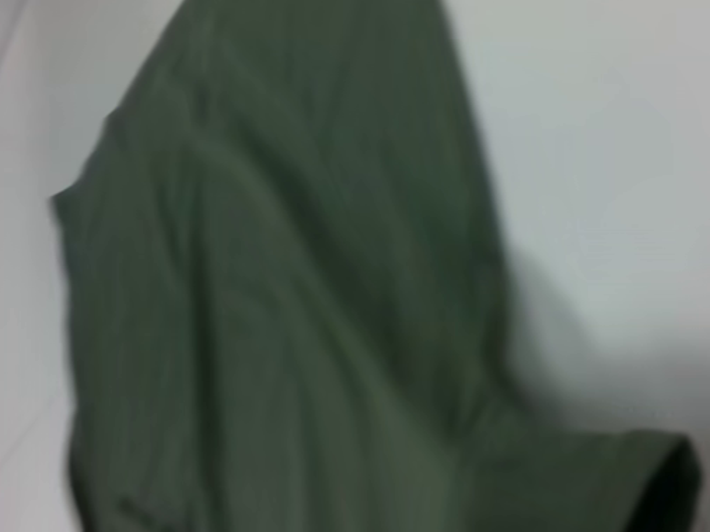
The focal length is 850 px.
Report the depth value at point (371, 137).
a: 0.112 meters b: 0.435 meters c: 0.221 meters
b
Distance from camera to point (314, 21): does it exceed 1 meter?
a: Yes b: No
b
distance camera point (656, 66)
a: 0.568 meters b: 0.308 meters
b
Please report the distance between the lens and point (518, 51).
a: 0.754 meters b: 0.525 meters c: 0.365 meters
c
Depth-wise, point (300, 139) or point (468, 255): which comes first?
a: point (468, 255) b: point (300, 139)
a
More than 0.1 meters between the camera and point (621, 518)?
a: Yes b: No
a
